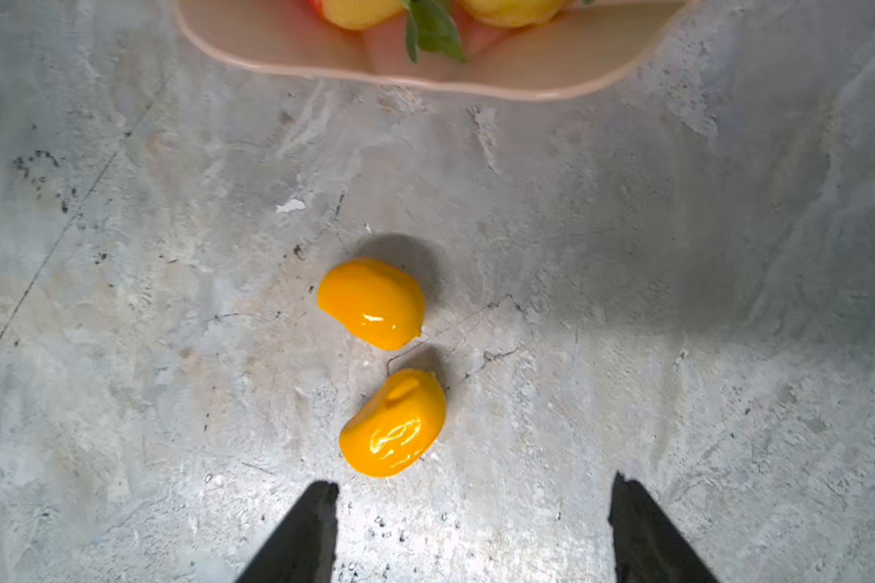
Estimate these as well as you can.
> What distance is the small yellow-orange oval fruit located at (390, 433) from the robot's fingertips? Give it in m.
Roughly 0.086 meters.
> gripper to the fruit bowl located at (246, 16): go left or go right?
I'd say left.
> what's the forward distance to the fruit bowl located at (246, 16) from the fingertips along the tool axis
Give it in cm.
About 9.5 centimeters, forward only.
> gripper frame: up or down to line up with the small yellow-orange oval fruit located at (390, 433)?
Move down.
